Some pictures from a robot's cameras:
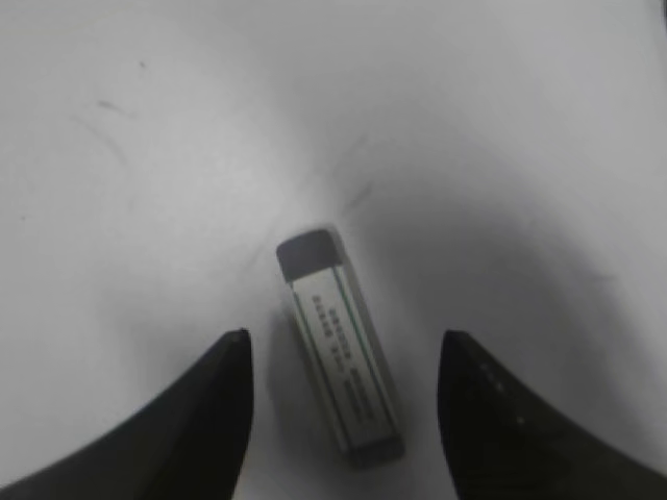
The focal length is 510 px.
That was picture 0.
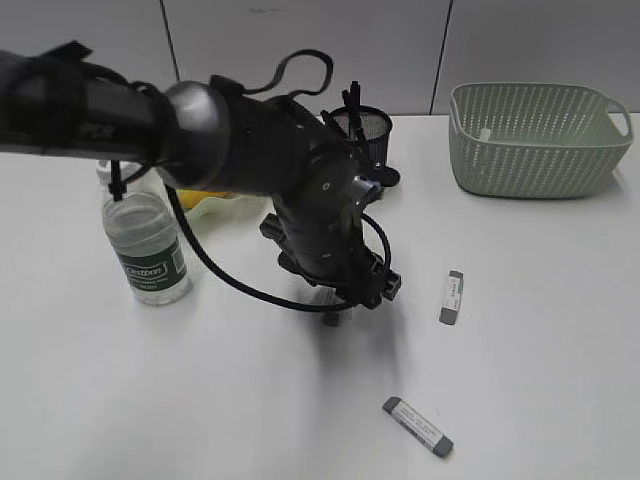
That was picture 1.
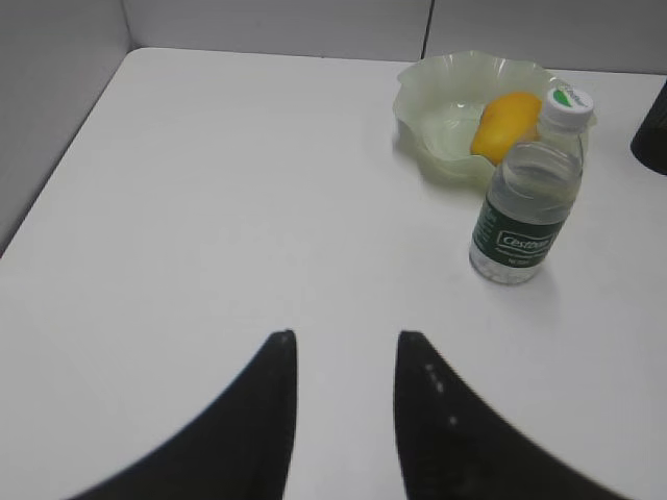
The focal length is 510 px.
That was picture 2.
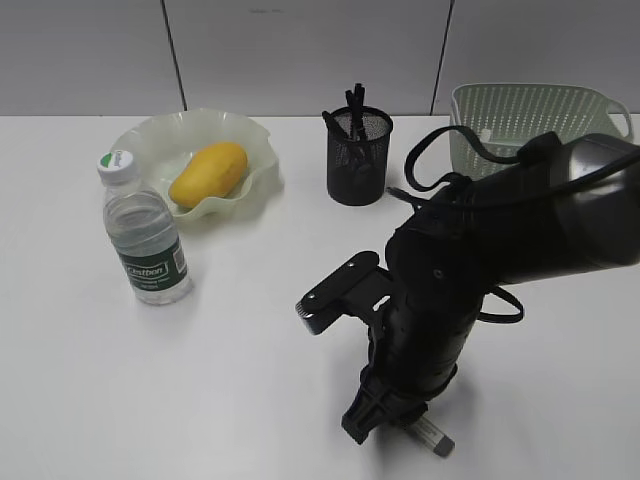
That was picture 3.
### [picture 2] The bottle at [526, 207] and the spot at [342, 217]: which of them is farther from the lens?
the spot at [342, 217]

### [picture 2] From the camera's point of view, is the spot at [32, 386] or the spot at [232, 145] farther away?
the spot at [232, 145]

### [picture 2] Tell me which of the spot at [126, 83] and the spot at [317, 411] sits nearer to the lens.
the spot at [317, 411]

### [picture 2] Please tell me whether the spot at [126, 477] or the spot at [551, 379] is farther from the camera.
the spot at [551, 379]

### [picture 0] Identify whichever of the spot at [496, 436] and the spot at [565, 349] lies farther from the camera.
the spot at [565, 349]

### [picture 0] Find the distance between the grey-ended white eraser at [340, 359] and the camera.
13.1 cm

